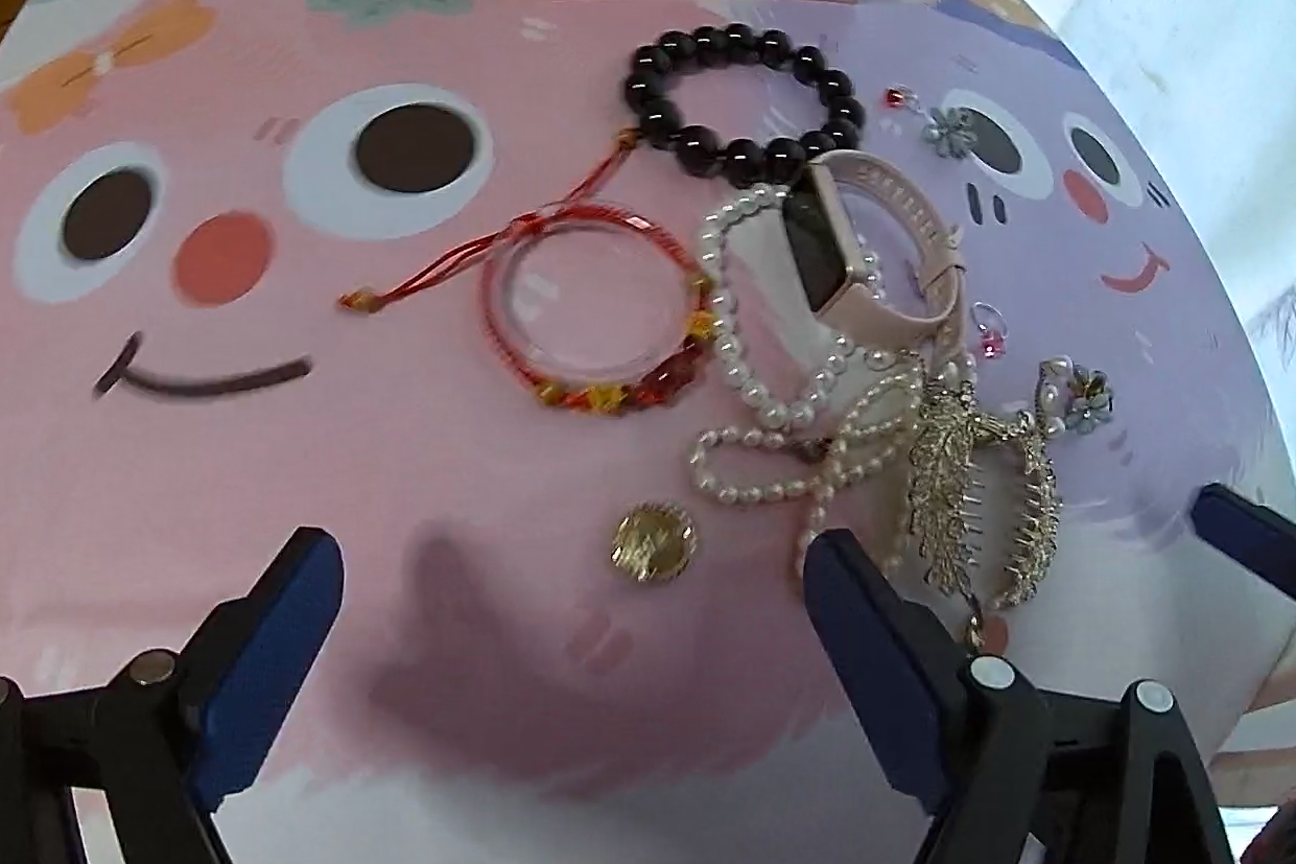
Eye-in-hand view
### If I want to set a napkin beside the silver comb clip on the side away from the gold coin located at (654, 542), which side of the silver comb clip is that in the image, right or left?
right

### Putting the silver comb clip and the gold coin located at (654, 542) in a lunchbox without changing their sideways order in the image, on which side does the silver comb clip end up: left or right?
right

